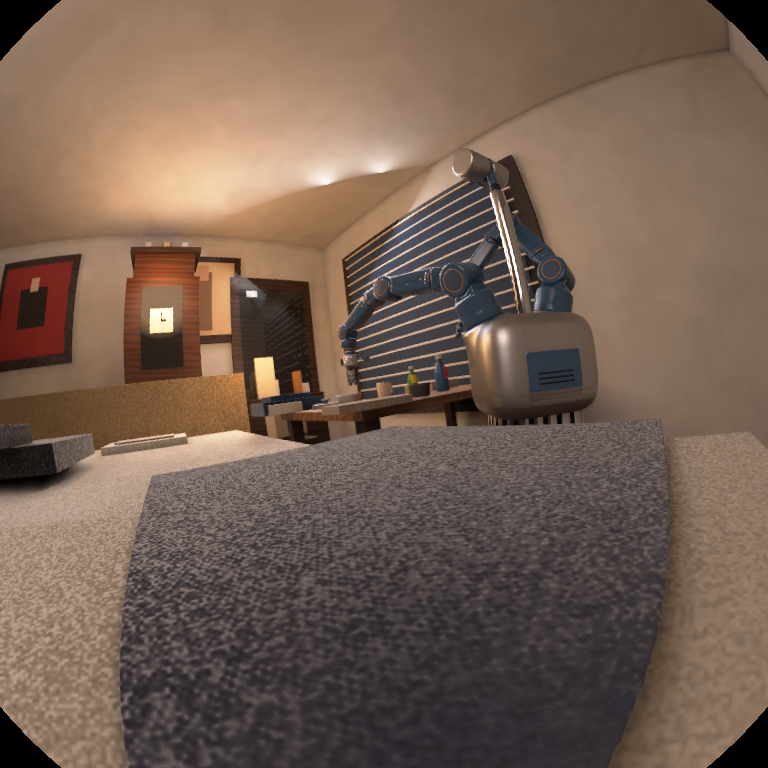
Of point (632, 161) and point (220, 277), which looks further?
point (220, 277)

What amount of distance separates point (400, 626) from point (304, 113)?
2.38 m

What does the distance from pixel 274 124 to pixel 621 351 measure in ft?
8.69

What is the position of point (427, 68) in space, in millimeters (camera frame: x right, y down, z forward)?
(266, -1927, 1108)

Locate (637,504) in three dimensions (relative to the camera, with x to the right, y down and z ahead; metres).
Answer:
(0.154, 0.073, 0.128)

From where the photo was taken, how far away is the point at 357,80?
1.19m

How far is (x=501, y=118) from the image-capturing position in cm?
153.5

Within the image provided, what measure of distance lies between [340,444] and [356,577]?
0.41 meters

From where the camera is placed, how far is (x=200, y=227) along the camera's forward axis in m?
2.44

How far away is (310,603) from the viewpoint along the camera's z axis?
10.7cm

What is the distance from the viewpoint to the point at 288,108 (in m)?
1.33

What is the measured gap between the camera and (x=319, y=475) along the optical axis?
0.34m

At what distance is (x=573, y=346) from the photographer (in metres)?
0.69

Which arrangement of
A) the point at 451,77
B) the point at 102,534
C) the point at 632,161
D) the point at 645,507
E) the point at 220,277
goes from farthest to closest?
the point at 220,277, the point at 451,77, the point at 632,161, the point at 102,534, the point at 645,507

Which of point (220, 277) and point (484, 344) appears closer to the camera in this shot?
point (484, 344)

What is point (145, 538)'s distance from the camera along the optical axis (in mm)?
159

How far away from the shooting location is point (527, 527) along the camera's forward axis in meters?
0.15

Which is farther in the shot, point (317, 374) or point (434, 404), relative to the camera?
point (317, 374)

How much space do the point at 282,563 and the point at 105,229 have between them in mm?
3532

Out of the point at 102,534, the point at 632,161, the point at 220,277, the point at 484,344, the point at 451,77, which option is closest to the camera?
the point at 102,534

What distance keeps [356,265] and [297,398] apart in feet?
7.10

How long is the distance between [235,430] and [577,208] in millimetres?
2628

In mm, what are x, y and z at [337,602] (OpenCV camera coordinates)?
(-20, 96, 108)
